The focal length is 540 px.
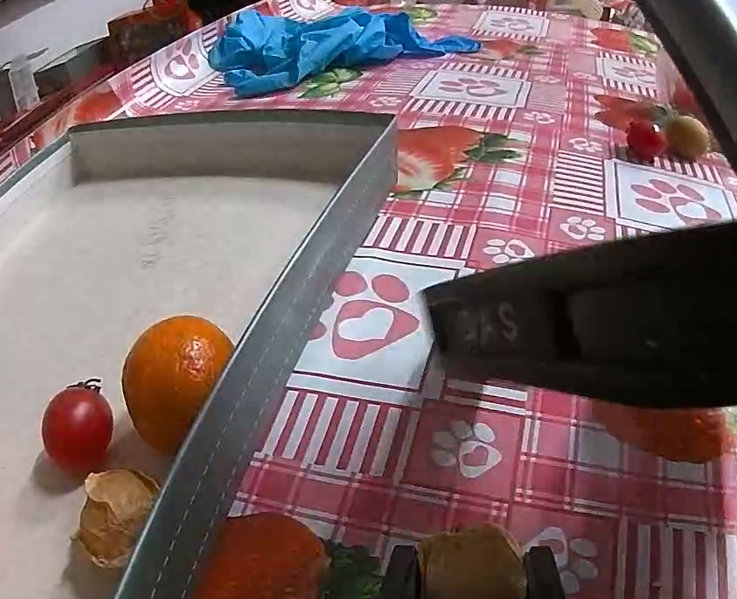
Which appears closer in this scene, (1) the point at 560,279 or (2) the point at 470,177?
(1) the point at 560,279

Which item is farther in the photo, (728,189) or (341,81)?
(341,81)

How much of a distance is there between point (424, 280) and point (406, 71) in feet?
0.86

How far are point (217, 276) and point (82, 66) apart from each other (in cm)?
190.5

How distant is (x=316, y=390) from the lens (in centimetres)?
16.5

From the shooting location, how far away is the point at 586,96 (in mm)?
352

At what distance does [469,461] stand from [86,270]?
7.50 inches

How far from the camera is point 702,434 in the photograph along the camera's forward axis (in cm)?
13.7

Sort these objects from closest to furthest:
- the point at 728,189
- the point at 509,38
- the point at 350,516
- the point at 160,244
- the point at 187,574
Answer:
the point at 187,574 → the point at 350,516 → the point at 160,244 → the point at 728,189 → the point at 509,38

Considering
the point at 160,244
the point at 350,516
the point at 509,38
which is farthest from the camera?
the point at 509,38

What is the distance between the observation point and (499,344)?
0.08 metres

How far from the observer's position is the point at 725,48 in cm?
4.3

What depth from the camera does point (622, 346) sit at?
0.06 meters

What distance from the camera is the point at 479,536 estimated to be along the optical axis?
0.10 metres

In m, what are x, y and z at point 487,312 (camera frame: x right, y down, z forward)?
(0.019, 0.002, 0.083)

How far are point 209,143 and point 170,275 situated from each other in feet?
0.29

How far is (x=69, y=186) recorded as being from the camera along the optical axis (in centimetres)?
29.5

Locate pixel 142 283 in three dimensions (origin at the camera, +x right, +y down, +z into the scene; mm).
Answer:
(-94, -10, 211)

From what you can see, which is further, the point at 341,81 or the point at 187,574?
the point at 341,81

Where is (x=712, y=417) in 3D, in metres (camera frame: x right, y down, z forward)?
(0.108, 0.033, 0.142)

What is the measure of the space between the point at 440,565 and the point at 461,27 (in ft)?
1.80

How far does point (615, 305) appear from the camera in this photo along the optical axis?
2.32 inches

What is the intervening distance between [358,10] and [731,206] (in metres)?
0.35
